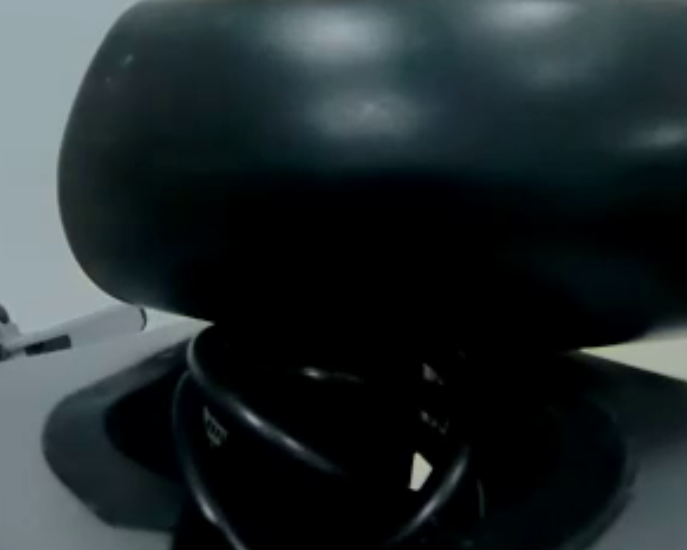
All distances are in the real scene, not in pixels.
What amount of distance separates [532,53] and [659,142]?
27 millimetres

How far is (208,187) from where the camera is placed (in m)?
0.06

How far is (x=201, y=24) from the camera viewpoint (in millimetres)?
56

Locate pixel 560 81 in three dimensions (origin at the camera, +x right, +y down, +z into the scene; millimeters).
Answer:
(36, -29, 46)

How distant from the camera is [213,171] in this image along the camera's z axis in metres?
0.06

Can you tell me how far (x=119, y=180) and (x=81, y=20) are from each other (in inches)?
28.88

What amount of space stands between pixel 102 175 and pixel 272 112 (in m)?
0.04

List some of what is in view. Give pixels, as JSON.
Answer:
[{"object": "black cord", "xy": [265, 426]}]

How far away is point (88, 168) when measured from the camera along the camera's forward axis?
0.225 ft

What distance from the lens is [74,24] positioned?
461 mm

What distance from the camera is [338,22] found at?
0.05 m

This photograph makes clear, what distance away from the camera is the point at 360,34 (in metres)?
0.05

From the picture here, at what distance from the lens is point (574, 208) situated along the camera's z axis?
2.08 inches

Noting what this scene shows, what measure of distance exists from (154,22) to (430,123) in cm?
6.5

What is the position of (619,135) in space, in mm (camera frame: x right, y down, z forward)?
(46, -19, 47)
